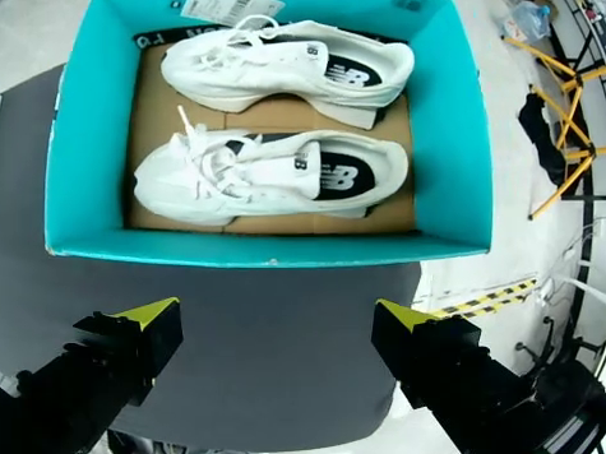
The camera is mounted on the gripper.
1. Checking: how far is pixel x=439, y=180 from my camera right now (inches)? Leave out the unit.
11.1
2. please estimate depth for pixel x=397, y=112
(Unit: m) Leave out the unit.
0.337
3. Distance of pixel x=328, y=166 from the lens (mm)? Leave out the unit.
290
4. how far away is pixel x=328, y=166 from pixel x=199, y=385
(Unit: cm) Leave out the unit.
36.7
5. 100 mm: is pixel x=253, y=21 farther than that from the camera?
yes
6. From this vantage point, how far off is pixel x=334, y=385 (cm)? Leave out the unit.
37.1
